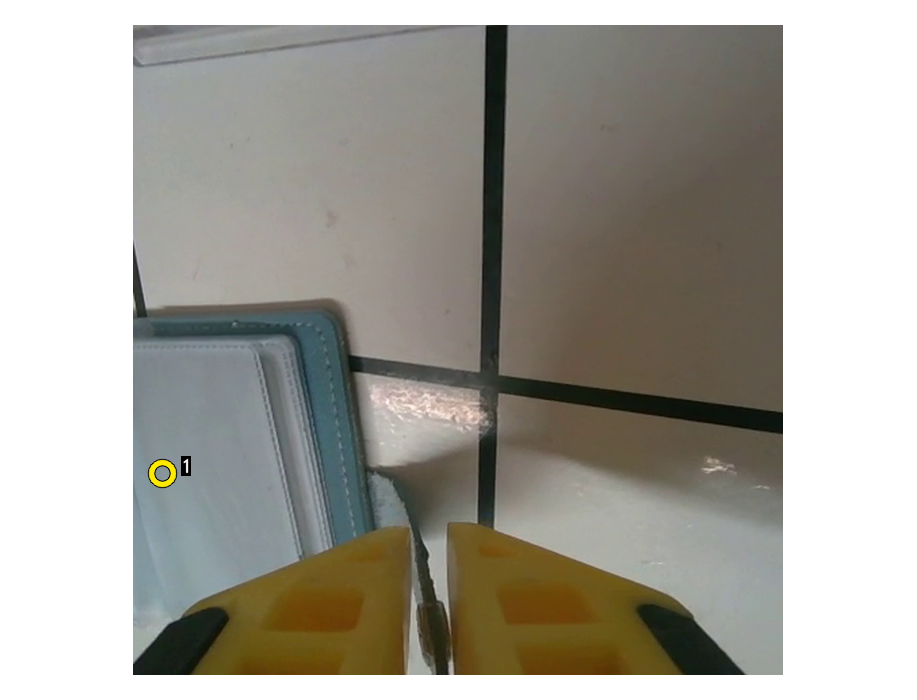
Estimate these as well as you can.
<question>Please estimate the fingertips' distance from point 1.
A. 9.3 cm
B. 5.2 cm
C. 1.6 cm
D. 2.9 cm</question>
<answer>A</answer>
